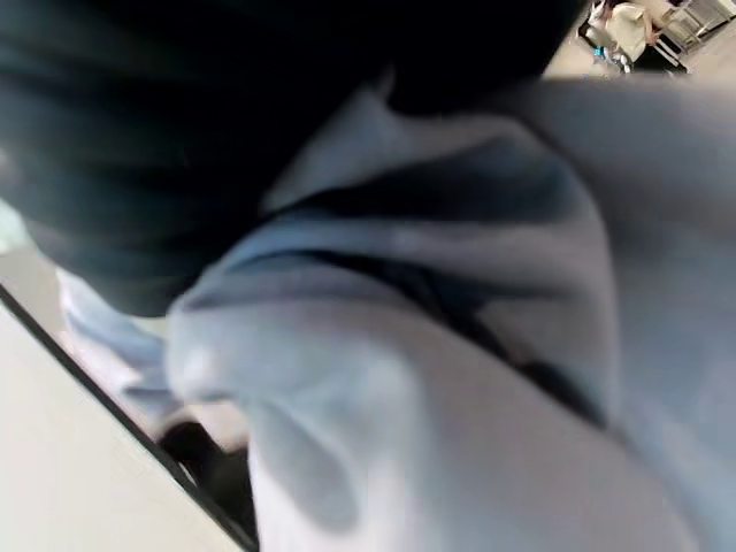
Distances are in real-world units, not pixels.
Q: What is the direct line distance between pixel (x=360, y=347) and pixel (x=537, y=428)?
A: ~0.038 m
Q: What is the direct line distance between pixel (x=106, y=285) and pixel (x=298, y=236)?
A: ~0.051 m
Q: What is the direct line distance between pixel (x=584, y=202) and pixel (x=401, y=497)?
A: ~0.077 m
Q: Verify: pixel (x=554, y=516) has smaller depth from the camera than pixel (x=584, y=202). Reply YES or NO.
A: YES
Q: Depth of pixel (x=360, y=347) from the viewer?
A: ~0.072 m
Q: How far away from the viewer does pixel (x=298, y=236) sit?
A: ~0.080 m
